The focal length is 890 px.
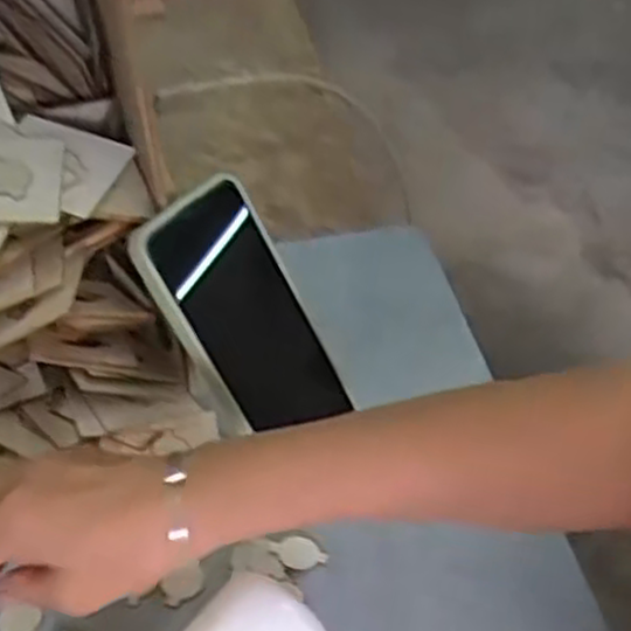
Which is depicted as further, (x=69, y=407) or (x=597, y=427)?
(x=69, y=407)

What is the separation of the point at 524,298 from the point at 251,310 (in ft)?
4.218

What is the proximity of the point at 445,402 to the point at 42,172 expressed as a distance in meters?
0.233

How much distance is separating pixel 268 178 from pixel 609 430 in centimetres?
52.5

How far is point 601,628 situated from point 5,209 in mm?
356

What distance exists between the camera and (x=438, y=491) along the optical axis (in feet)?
1.172

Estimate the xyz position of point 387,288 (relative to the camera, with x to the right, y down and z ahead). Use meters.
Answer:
(0.051, -0.017, 0.627)

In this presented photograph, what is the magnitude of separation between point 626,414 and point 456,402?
0.226ft

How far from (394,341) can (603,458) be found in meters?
0.263

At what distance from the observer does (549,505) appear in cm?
35.1

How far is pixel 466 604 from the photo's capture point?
450 mm

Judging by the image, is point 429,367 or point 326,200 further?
point 326,200

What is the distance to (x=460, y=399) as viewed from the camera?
1.224 feet

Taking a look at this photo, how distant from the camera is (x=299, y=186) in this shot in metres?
0.793

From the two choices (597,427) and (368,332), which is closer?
(597,427)

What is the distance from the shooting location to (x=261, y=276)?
0.514 meters

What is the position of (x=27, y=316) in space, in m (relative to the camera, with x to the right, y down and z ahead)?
(-0.137, 0.002, 0.432)

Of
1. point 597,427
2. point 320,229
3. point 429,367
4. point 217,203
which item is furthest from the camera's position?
point 320,229

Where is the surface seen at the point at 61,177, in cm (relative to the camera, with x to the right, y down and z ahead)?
(-12.6, -6.6, 46.0)

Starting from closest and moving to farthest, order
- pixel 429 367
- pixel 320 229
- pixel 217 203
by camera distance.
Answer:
pixel 217 203 → pixel 429 367 → pixel 320 229

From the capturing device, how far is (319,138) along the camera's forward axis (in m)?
0.876

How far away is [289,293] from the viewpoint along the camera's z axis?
52.0 cm

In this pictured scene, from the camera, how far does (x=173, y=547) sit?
1.178 feet
